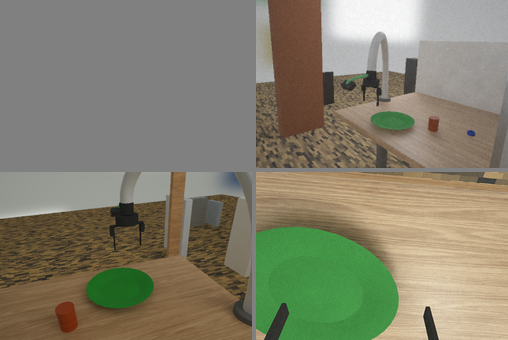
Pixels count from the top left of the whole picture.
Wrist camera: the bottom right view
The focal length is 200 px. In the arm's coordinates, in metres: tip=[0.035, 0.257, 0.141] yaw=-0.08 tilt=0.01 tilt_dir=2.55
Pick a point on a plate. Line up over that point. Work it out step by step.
Plate: at (311, 285)
Going straight down, the gripper lands at: (365, 234)
Error right in the picture: about -0.075 m
Error up in the picture: about -0.082 m
Picture right, in the arm's axes = (cos(yaw), sin(yaw)) = (cos(-0.08), sin(-0.08)) = (0.997, -0.080)
Picture up, in the arm's axes = (-sin(yaw), cos(yaw)) = (0.080, 0.997)
Move = error right * picture right + error up * picture up = -0.075 * (0.997, -0.080) + (-0.082) * (0.080, 0.997) = (-0.081, -0.076) m
New position = tip + move = (0.035, 0.257) + (-0.081, -0.076) = (-0.046, 0.181) m
Length of the move = sqrt((-0.081)^2 + (-0.076)^2) = 0.111 m
Lined up before the move (within 0.02 m)? 0.111 >= 0.02, so no
